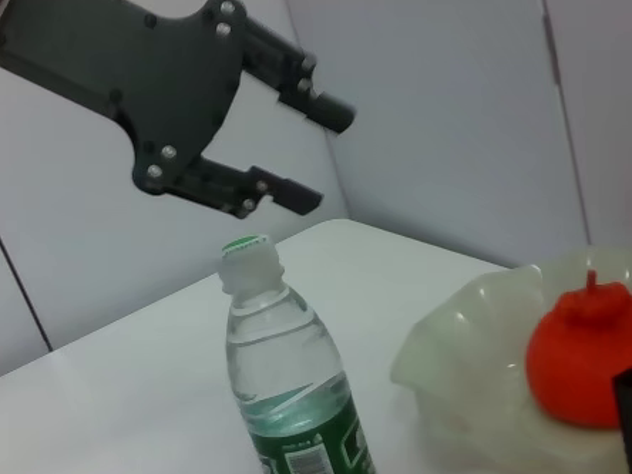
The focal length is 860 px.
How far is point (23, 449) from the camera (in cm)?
69.3
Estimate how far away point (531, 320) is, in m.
0.574
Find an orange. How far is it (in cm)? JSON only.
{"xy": [598, 355], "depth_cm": 48.3}
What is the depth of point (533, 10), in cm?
57.0
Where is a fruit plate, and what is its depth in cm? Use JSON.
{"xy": [470, 366], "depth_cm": 55.6}
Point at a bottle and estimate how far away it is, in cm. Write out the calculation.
Position in the image: (301, 427)
Opposite edges: (239, 412), (346, 376)
Size in pixels = sqrt((346 - 239)**2 + (412 - 376)**2) = 113 px
Real size ~ 5.9 cm
Depth = focal length * real size / size in pixels = 860 * 5.9 / 113 = 44.9 cm
